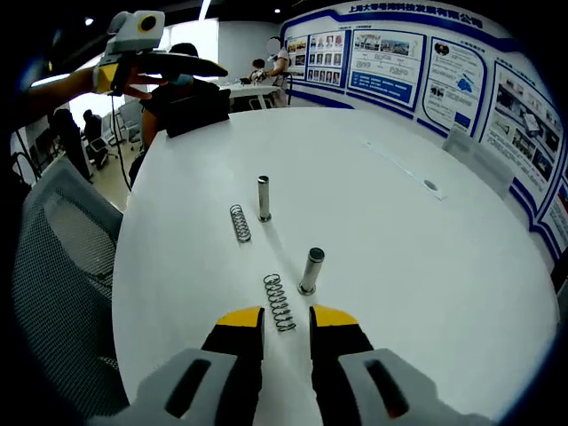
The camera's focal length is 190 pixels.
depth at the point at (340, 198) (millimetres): 270
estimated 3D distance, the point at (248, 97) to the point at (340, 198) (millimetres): 2394
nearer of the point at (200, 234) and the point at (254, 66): point at (200, 234)
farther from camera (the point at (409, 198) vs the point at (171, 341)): point at (409, 198)
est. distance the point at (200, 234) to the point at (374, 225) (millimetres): 223
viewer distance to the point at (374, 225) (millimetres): 232
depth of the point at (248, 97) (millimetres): 2004
